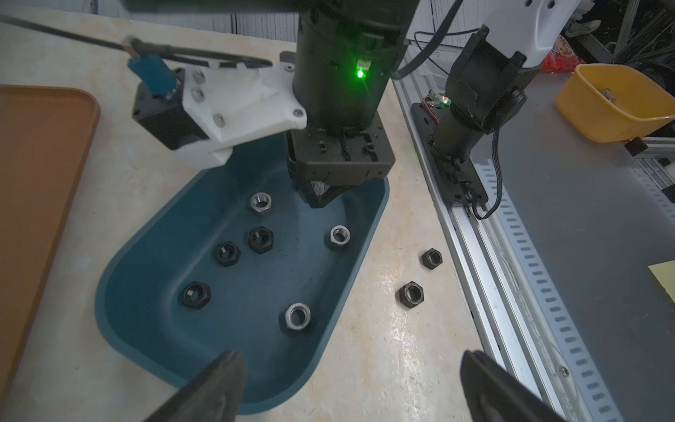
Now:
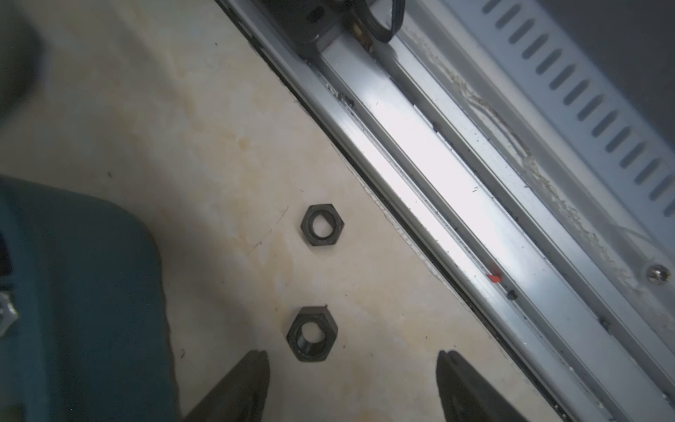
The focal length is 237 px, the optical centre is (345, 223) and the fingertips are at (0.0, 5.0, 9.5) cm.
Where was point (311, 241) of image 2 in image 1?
[423, 262]
